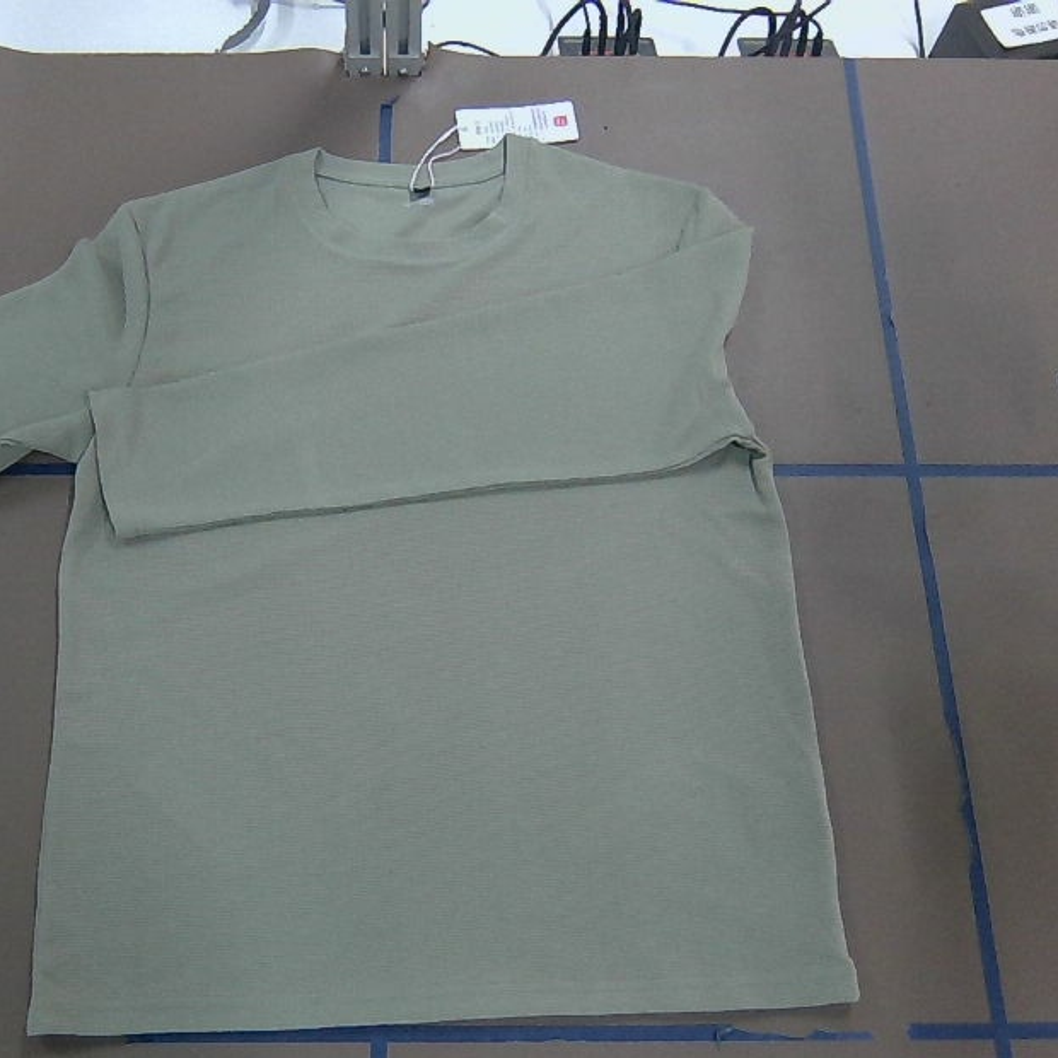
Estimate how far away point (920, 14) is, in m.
1.202
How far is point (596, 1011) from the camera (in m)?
0.760
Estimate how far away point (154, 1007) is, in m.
0.757
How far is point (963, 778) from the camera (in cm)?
82.0
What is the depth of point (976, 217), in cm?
98.5
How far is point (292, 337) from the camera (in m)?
0.937
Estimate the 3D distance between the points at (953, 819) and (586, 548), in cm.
31.2
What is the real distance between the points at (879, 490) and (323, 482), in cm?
41.8
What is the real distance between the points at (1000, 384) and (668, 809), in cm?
44.0
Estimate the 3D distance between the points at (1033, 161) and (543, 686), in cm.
63.9
